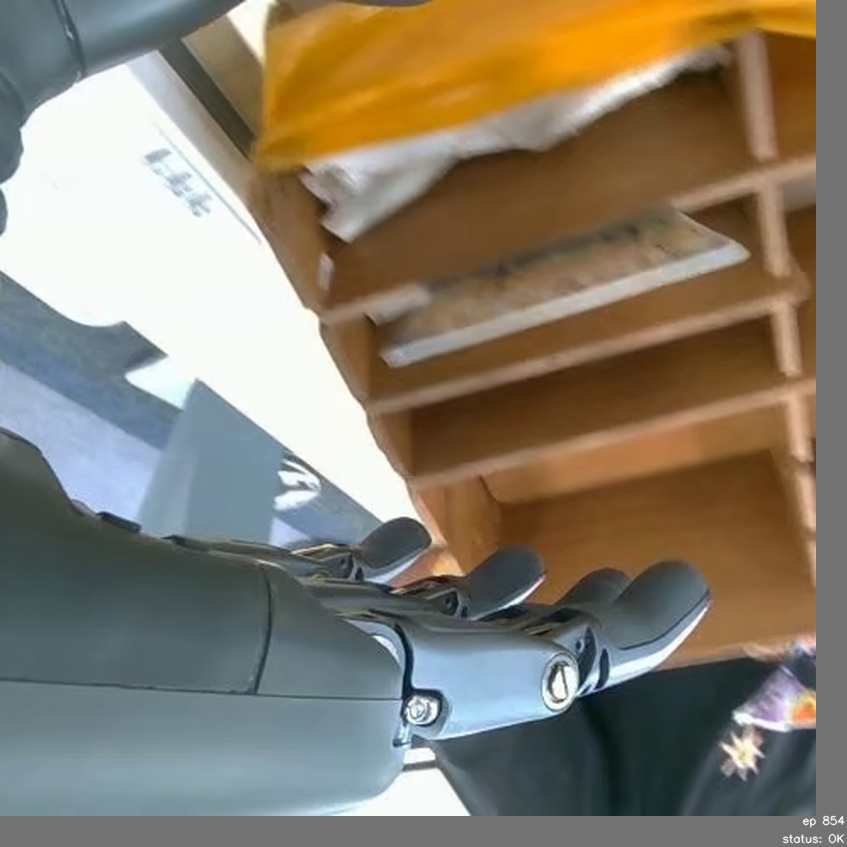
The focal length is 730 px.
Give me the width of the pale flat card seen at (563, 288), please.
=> Best guess: 1.6 centimetres.
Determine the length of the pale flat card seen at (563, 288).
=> around 7.9 centimetres
